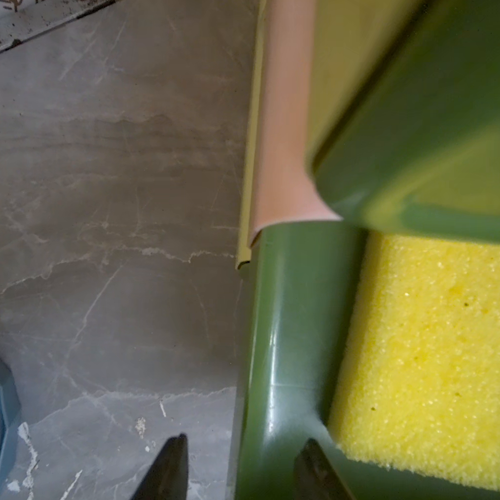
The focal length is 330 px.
Does the end effector need a leftward or rightward shift to align with the yellow sponge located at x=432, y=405?
Right
What is the forward (approach-axis) distance from the jaw tips to the yellow sponge?
Roughly 1 inch
